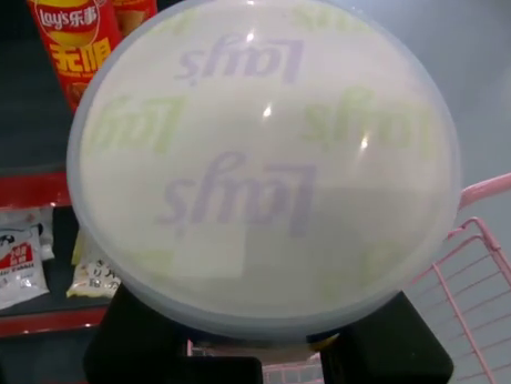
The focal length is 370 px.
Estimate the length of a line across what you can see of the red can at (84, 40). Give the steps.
Real size ≈ 6.0 cm
Endpoints: (50, 55), (117, 28)
Apparent size = sqrt((117 - 50)^2 + (55 - 28)^2) = 72 px
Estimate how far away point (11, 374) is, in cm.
105.3
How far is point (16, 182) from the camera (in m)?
0.40
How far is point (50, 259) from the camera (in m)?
0.79
